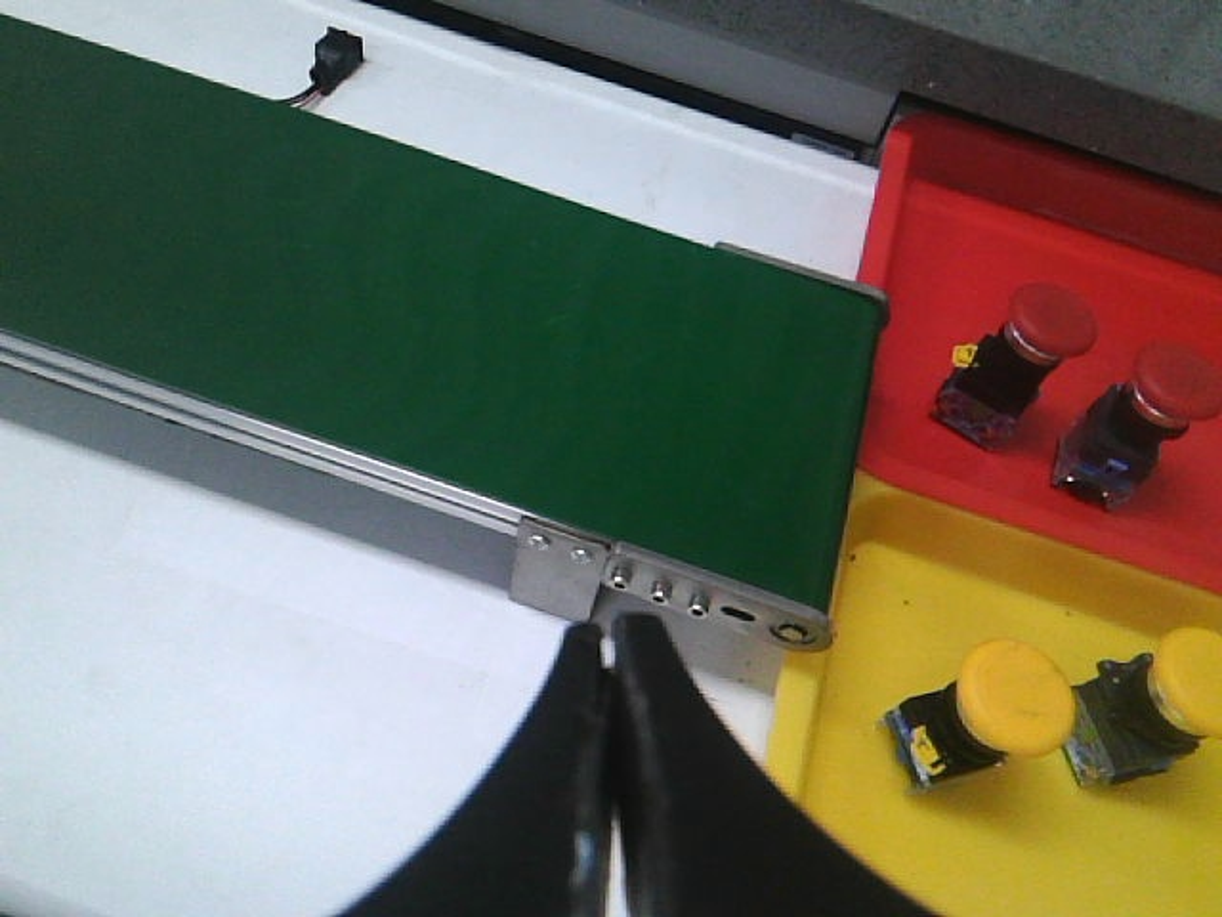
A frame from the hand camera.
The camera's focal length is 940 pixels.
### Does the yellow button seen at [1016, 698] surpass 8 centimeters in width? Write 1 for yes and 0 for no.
0

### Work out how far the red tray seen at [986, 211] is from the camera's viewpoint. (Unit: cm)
About 53.5 centimeters

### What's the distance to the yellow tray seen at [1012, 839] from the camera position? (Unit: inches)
About 13.7 inches

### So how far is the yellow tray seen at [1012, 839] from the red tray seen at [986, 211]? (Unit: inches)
About 13.4 inches

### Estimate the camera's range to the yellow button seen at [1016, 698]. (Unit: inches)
About 11.7 inches

